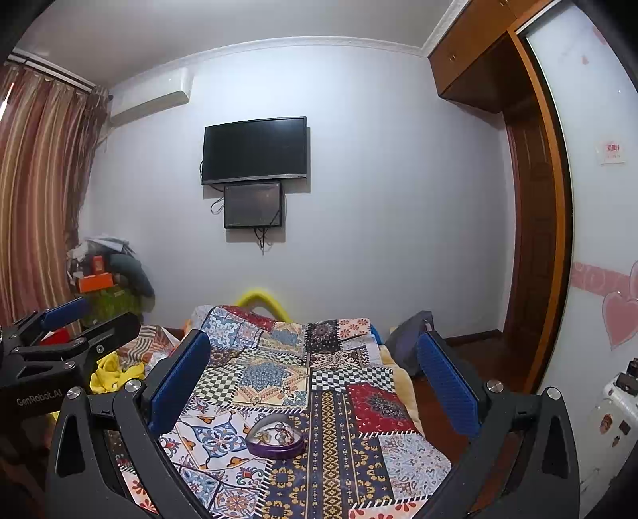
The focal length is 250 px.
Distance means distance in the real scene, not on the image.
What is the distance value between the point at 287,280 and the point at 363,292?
52.9cm

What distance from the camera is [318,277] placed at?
1.675m

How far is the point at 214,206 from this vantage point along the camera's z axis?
161.4 cm

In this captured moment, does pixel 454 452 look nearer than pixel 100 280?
Yes

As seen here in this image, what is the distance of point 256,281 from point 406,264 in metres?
1.059

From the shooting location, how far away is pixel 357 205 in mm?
1603

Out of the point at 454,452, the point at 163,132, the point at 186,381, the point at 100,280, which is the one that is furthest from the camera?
the point at 163,132

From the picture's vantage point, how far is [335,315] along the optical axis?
171.4 centimetres

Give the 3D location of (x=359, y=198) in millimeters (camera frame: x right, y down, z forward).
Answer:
(324, -439, 1596)

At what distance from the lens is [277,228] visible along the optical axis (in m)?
1.632

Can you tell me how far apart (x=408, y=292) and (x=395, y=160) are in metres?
0.948

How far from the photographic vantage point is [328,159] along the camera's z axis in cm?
156.2

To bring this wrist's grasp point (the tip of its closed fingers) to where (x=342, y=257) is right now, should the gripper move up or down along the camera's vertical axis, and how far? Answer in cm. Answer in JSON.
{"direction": "up", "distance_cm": 8.0}

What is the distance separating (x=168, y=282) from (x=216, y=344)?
1.197m

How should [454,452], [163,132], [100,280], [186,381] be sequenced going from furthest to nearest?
[163,132]
[100,280]
[454,452]
[186,381]

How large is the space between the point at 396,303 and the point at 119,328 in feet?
5.796

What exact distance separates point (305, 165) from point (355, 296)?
942 mm

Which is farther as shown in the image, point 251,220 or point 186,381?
point 251,220

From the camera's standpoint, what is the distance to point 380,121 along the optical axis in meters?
1.513

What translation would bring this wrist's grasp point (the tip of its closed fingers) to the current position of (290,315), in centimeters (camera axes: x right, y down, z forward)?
(-14.2, 32.3, 158.6)

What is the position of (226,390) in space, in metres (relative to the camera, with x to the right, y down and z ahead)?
(-0.203, 0.305, 0.515)

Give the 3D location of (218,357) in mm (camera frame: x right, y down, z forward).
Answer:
(-299, 303, 720)

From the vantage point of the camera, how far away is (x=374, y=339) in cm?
87.2

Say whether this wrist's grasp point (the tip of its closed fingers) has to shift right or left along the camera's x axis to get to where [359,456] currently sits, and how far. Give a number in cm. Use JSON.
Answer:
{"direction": "right", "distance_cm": 8.0}

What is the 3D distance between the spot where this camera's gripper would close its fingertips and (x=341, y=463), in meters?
0.333

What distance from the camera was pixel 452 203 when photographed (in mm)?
1585

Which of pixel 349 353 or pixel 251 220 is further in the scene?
pixel 251 220
